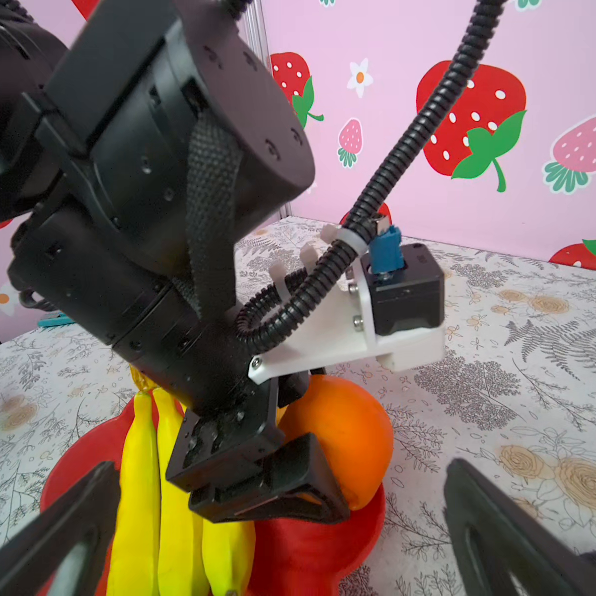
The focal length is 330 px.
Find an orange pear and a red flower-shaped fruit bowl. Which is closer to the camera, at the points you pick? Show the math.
Orange pear: at (343, 433), depth ≈ 15.4 cm
Red flower-shaped fruit bowl: at (307, 547), depth ≈ 21.6 cm
Depths: 15.4 < 21.6
Closer to the camera: orange pear
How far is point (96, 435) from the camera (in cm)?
29.9
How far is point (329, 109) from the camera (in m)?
0.763
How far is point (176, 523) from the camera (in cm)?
21.0
